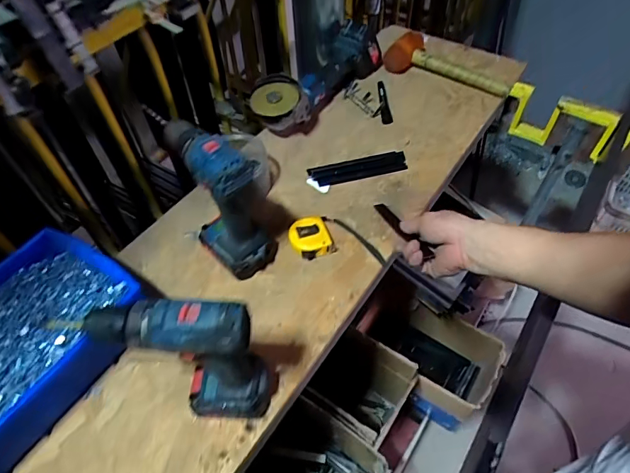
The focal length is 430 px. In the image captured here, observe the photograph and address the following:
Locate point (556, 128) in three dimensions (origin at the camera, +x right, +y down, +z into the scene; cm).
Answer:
(54.7, -24.4, 96.6)

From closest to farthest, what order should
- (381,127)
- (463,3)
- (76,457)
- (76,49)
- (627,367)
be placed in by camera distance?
(76,457), (76,49), (381,127), (627,367), (463,3)

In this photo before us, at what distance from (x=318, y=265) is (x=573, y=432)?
1282 mm

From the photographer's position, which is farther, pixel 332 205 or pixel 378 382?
pixel 378 382

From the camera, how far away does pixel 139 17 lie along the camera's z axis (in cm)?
80.2

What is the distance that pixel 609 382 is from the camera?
1.47 meters

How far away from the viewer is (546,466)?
54.03 inches

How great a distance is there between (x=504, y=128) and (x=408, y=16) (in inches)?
31.76

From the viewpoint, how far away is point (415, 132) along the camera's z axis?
83.9 centimetres

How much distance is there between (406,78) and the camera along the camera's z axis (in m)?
0.96

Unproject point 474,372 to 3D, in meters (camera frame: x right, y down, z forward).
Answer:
(0.465, 0.397, 1.243)

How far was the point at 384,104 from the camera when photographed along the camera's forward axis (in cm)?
87.1

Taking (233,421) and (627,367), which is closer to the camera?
(233,421)

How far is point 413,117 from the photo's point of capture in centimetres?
86.2

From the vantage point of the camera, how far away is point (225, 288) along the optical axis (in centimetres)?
66.0

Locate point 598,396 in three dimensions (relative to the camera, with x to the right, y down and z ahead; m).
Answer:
(0.957, 0.539, 1.441)

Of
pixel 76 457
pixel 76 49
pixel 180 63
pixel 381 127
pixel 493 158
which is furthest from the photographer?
pixel 493 158

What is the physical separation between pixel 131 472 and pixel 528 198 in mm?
2089

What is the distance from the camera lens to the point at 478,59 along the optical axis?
39.57 inches

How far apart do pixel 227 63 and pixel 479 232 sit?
6.780 ft

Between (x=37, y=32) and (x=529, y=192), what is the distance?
2.06 metres

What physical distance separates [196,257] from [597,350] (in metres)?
1.46

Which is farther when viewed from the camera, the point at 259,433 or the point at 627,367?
the point at 627,367
